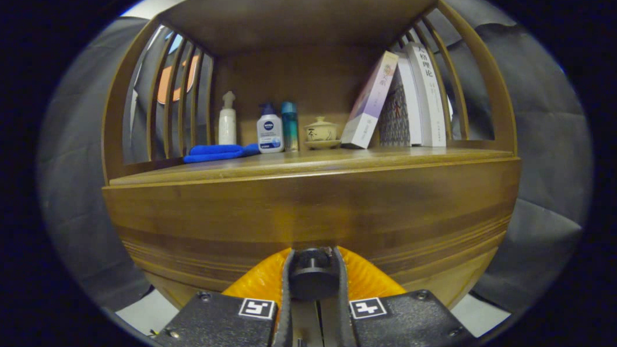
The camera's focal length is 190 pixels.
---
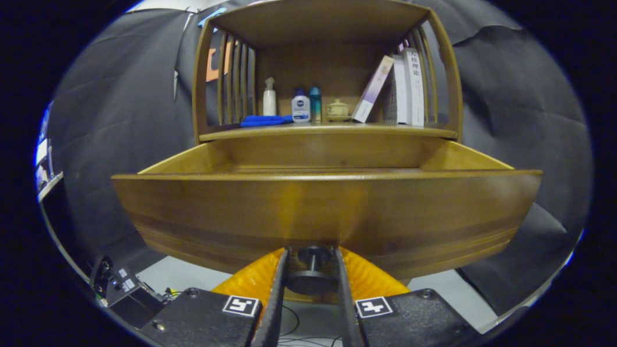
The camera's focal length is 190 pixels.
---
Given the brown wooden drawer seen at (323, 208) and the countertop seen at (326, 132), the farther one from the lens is the countertop.
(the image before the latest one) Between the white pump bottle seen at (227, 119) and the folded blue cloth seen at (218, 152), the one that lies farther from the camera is the white pump bottle.
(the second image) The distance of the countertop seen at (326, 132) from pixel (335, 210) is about 216 millimeters.
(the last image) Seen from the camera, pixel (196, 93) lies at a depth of 323 millimeters.
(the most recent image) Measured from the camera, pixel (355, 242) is 147 millimeters away.
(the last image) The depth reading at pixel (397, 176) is 129 millimeters.
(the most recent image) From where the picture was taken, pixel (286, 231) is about 148 millimeters away.
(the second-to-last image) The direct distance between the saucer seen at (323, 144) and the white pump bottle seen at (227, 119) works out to 254 millimeters.
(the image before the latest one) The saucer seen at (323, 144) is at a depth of 400 millimeters.
